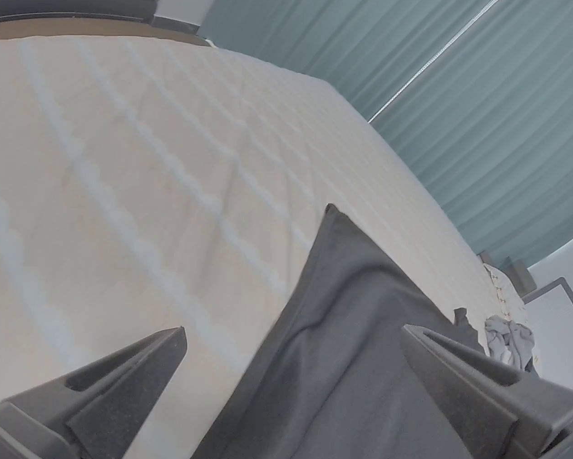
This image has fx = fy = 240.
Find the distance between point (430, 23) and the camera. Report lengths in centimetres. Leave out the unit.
100.0
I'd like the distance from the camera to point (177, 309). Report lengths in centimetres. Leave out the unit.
14.9
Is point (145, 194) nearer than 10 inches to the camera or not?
Yes
